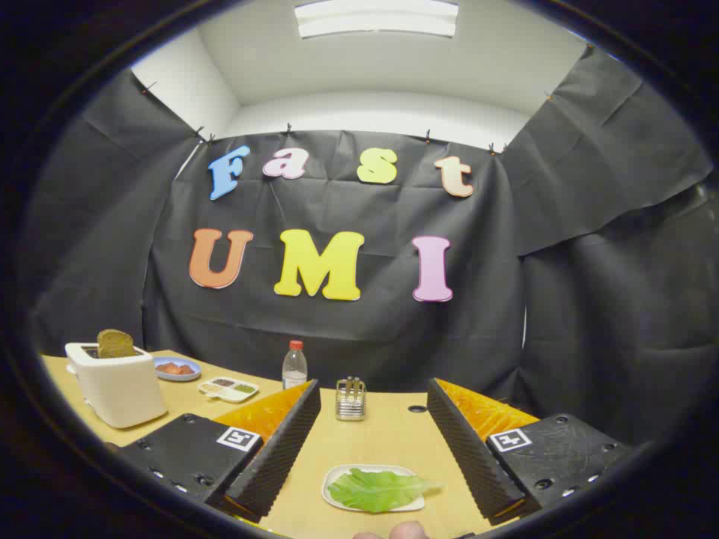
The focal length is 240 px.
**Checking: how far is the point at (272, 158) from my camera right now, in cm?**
108.3 centimetres from the camera.

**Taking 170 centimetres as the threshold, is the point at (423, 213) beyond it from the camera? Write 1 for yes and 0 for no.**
0

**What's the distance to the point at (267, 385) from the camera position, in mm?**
Looks like 691 millimetres.

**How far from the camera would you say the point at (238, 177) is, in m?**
Somewhere near 1.045 metres.

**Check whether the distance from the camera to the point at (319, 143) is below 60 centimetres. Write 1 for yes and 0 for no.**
0

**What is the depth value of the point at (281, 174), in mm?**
1061 millimetres from the camera.

